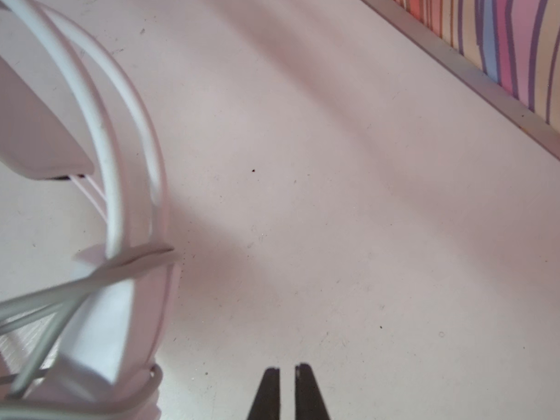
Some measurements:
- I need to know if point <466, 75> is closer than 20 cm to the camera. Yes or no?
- No.
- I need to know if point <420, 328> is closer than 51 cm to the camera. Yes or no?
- Yes.
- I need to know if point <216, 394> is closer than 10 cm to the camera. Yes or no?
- No.
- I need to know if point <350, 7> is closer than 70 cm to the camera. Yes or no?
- Yes.
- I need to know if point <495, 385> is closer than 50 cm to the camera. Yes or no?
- Yes.
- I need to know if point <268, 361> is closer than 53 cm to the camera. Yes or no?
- Yes.
